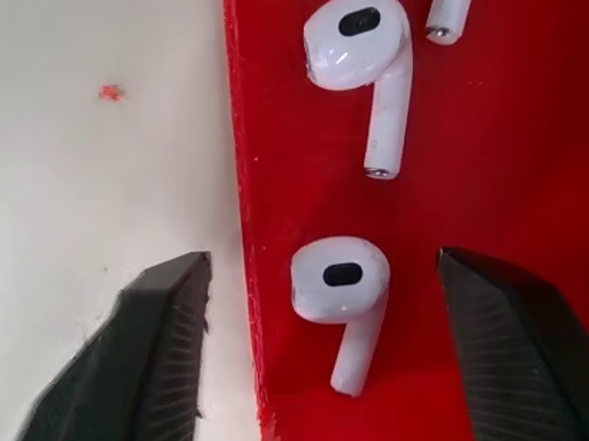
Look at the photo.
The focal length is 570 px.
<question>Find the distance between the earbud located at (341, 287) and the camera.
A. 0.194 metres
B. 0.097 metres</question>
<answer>B</answer>
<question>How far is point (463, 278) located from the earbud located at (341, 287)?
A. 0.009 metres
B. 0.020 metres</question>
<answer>B</answer>
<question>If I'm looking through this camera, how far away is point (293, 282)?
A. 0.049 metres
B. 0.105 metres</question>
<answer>B</answer>
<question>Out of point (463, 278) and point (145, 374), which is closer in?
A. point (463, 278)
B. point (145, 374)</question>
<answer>B</answer>
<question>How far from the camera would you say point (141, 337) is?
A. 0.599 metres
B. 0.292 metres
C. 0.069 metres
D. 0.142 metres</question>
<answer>C</answer>
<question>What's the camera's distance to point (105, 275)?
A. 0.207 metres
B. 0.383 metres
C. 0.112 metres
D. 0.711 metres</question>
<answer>C</answer>
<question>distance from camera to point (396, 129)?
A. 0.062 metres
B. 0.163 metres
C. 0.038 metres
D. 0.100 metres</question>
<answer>D</answer>
